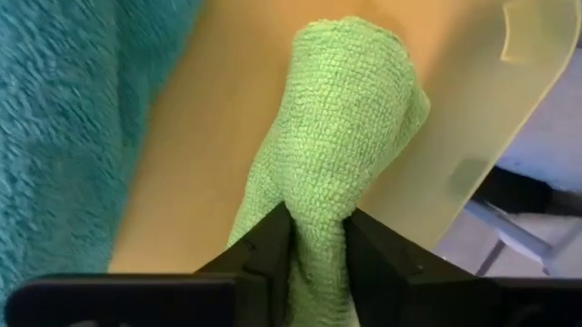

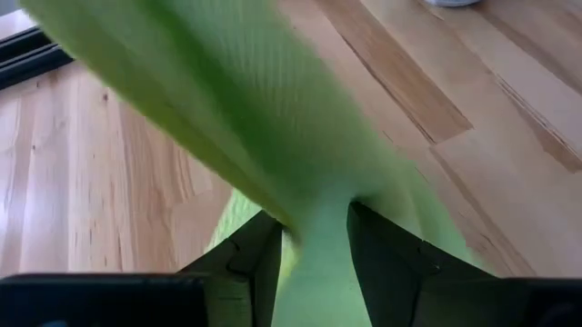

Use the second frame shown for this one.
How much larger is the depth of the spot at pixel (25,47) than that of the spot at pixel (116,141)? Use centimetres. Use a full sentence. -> Measured from the camera, the spot at pixel (25,47) sits behind the spot at pixel (116,141) by 7.0 cm.
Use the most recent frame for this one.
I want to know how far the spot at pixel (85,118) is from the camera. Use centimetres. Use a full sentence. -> The camera depth at the spot at pixel (85,118) is 29.6 cm.
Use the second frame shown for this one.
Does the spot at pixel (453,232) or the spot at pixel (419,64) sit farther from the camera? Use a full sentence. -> Given the spot at pixel (453,232) and the spot at pixel (419,64), the farther one from the lens is the spot at pixel (419,64).
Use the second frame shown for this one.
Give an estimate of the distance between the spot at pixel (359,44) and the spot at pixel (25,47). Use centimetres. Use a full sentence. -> The actual distance between the spot at pixel (359,44) and the spot at pixel (25,47) is close to 38.7 cm.
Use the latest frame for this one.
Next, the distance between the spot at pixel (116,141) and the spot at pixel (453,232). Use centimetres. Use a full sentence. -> The real-world distance between the spot at pixel (116,141) and the spot at pixel (453,232) is approximately 29.1 cm.
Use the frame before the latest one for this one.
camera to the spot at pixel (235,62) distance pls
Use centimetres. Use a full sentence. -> The distance between the lens and the spot at pixel (235,62) is 12.2 cm.
